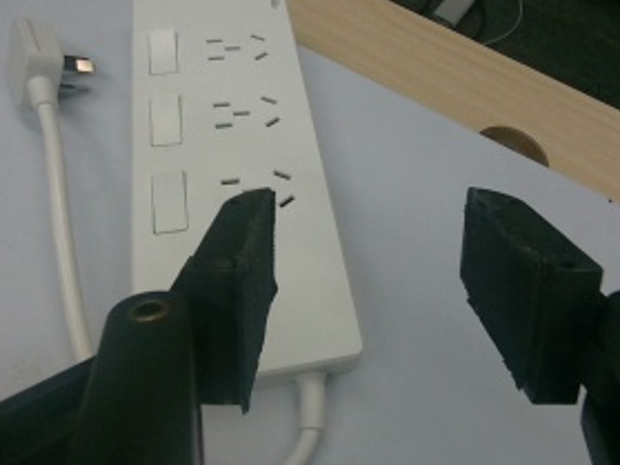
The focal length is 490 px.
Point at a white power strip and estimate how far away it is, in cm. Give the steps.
Location: (223, 125)
Endpoints: (133, 206), (320, 164)
Size in pixels = sqrt((320 - 133)^2 + (206 - 164)^2) = 192 px
Real size: about 8.2 cm
Depth = focal length * real size / size in pixels = 490 * 8.2 / 192 = 20.9 cm
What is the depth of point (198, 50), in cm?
24.9
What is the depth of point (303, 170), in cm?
21.8
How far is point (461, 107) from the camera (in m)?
0.309
